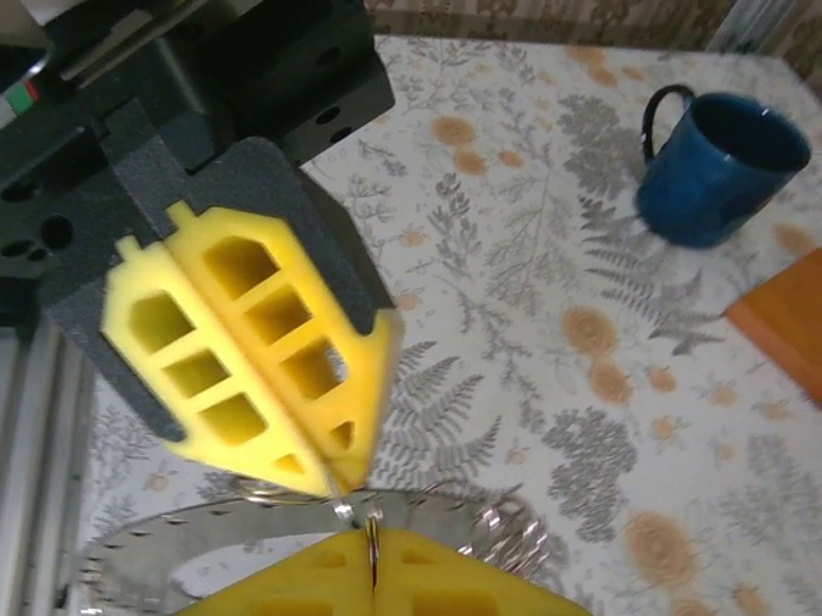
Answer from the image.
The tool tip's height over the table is 20.8 centimeters.
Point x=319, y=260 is 22.9 centimeters above the table.
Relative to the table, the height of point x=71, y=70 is 24.1 centimeters.
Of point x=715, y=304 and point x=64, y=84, point x=64, y=84 is higher.
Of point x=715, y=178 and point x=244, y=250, point x=715, y=178 is lower.
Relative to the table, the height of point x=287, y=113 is 22.1 centimeters.
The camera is 30.5 centimeters above the table.
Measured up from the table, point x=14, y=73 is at 24.0 centimeters.
